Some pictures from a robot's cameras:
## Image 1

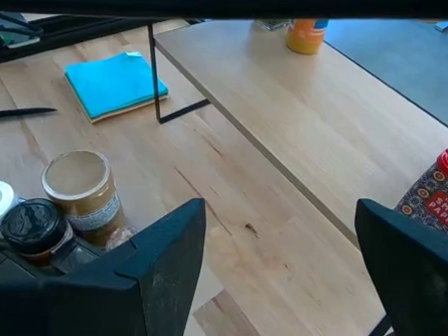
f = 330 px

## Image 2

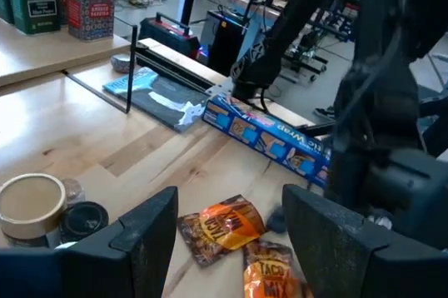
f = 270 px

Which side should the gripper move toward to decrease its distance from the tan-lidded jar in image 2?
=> Left
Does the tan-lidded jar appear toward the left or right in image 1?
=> Left
